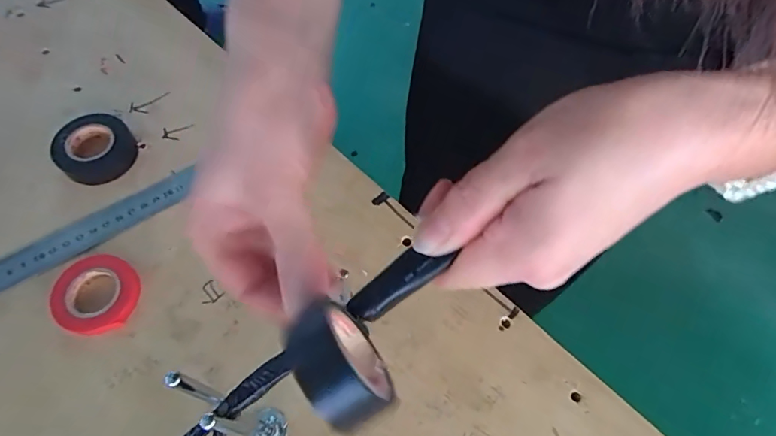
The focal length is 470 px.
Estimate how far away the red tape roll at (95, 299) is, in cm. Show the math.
Endpoints: (50, 292), (141, 292)
Real span ≈ 6.5 cm
Span in the image = 141 - 50 = 91 px
Distance = focal length × real span / span in the image = 470 × 6.5 / 91 = 33.6 cm
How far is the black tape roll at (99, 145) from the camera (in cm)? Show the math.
Endpoints: (50, 149), (138, 149)
Real span ≈ 7.3 cm
Span in the image = 138 - 50 = 88 px
Distance = focal length × real span / span in the image = 470 × 7.3 / 88 = 39.0 cm
